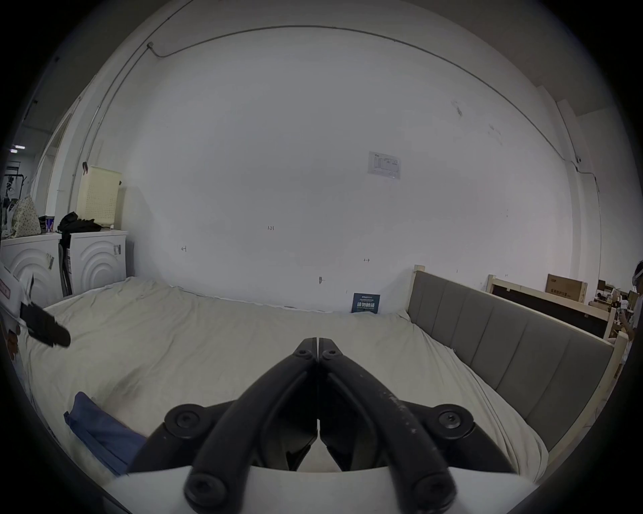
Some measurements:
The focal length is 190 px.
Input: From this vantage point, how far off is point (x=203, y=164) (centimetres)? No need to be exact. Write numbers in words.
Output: one hundred six centimetres
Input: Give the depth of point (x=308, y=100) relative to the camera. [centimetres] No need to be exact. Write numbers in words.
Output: one hundred four centimetres
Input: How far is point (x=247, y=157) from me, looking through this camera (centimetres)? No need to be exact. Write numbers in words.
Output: one hundred seven centimetres
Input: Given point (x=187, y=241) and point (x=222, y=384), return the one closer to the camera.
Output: point (x=222, y=384)
